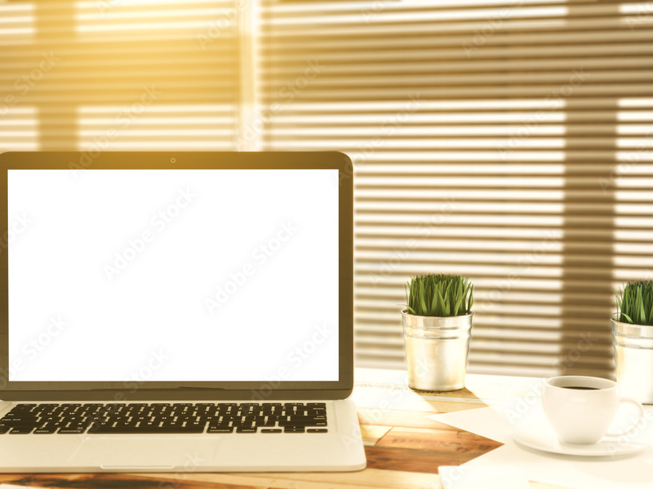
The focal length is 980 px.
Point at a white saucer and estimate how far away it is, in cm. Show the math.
Pixel: (558, 447)
Opposite edges: (513, 436), (646, 447)
Size in pixels = √((646 − 513)² + (447 − 436)²) = 133 px
True size ≈ 10.6 cm
Distance from the camera = focal length × true size / size in pixels = 980 × 10.6 / 133 = 78.1 cm
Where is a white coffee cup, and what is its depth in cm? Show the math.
Pixel: (584, 408)
Opposite edges: (540, 400), (642, 418)
Size in pixels = √((642 − 540)² + (418 − 400)²) = 104 px
True size ≈ 8.1 cm
Distance from the camera = focal length × true size / size in pixels = 980 × 8.1 / 104 = 76.3 cm
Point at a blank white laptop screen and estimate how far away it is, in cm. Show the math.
Pixel: (173, 274)
Opposite edges: (10, 274), (336, 274)
Size in pixels = 336 − 10 = 326 px
True size ≈ 29.6 cm
Distance from the camera = focal length × true size / size in pixels = 980 × 29.6 / 326 = 89.0 cm
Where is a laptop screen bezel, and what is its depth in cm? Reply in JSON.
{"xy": [171, 387], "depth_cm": 87.6}
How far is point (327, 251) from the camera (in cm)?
89.5
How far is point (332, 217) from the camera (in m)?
0.898
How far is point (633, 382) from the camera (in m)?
0.918
